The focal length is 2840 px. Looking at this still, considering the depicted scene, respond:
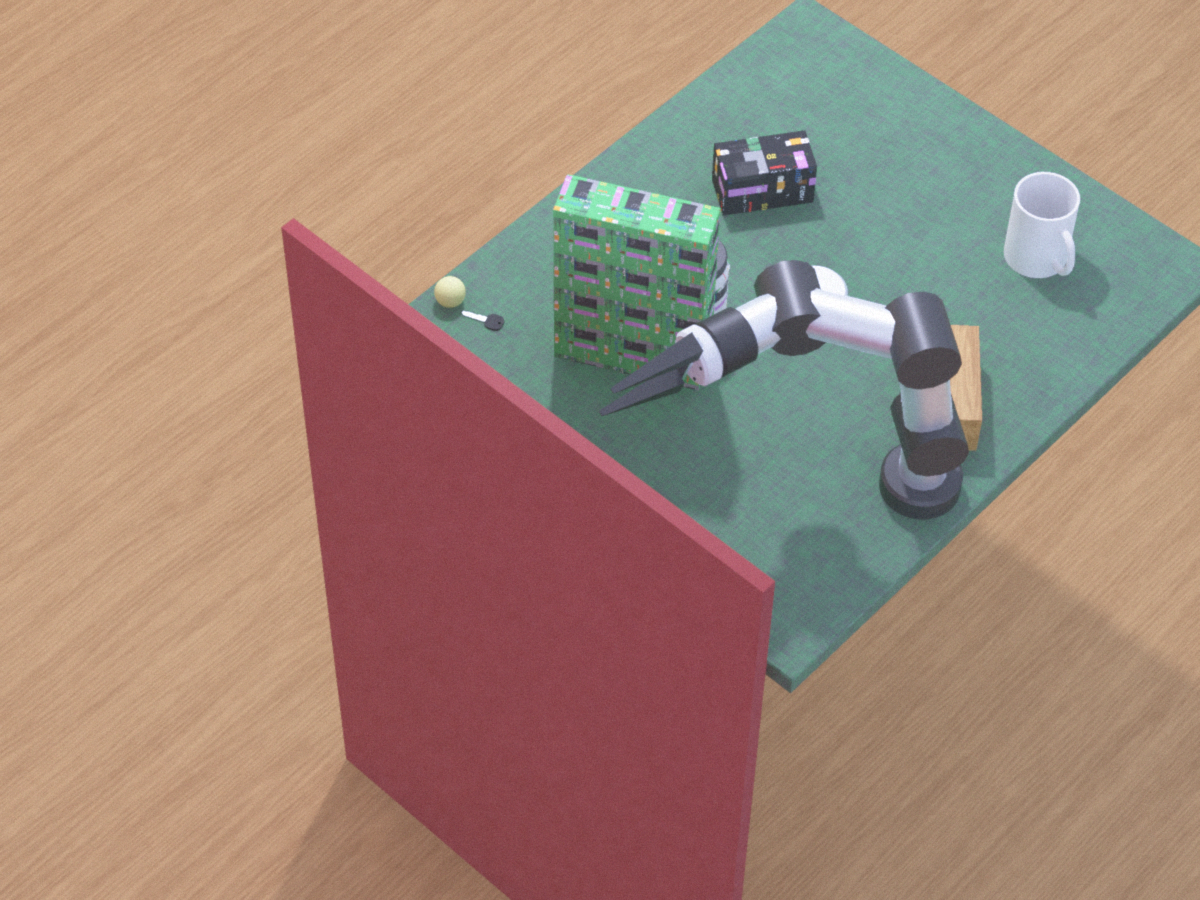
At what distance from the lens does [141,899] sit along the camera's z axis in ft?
13.685

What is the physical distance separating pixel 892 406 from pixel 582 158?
177.3 centimetres

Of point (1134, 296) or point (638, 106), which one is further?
point (638, 106)

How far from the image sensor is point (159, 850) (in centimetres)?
422.0

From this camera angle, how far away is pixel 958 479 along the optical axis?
3.441 m

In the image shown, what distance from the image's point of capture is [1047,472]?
15.267ft

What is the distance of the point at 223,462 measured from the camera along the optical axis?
465.0cm

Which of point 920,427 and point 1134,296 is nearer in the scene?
point 920,427

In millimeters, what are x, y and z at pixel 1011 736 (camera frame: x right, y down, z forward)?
(632, 440, 4352)

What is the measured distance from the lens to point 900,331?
321.1cm

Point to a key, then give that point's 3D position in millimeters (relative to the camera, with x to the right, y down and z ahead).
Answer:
(488,321), at (-142, -164, 3623)

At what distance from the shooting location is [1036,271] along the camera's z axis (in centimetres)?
366.9

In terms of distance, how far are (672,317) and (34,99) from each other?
2.061m

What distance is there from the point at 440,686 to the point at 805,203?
81.9 centimetres

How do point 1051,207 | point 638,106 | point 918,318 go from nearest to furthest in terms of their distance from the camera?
point 918,318, point 1051,207, point 638,106

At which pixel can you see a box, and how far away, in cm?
(764,172), 368.7 cm

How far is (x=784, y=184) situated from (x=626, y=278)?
1.241ft

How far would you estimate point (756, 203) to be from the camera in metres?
3.731

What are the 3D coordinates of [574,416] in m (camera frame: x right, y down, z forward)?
(-0.032, -0.042, 3.537)
